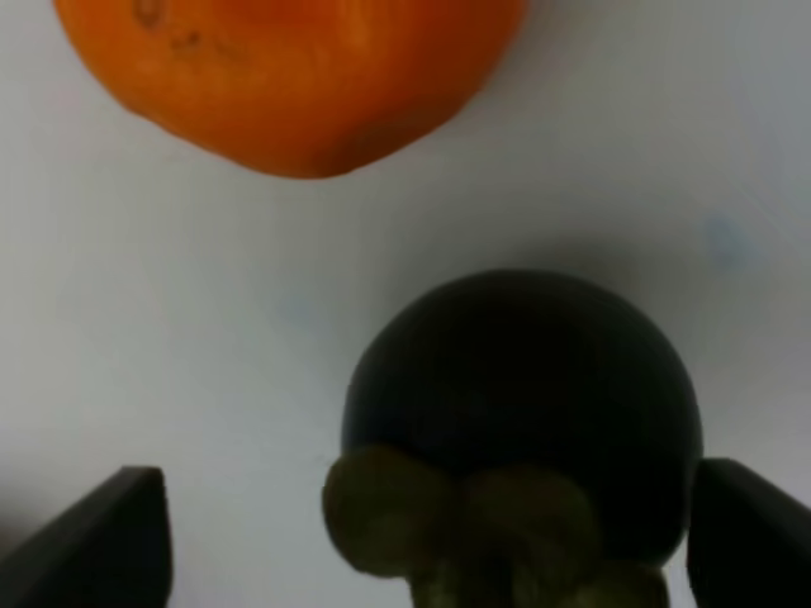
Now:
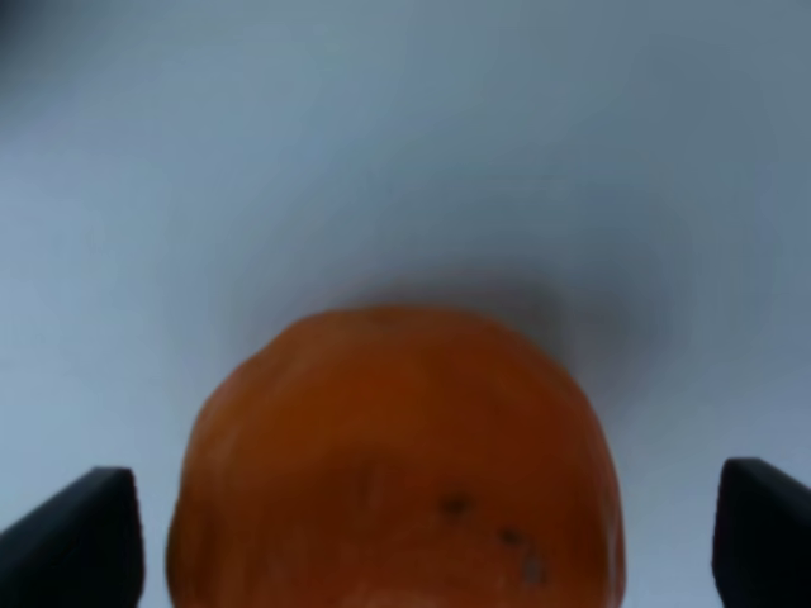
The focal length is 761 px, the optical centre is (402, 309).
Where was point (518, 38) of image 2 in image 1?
out of view
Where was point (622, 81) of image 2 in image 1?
out of view
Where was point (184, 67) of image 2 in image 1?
out of view
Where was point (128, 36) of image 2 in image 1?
out of view
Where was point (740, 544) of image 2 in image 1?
on the gripper
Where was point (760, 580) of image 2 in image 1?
on the gripper
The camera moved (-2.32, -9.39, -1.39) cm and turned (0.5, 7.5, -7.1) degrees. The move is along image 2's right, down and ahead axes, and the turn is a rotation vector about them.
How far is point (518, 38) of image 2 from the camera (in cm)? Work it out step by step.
Same point in image 1: out of view, so can't triangulate
Depth ~ 14.4 cm
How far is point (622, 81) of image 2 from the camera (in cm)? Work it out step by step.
Same point in image 1: out of view, so can't triangulate
Depth ~ 14.6 cm
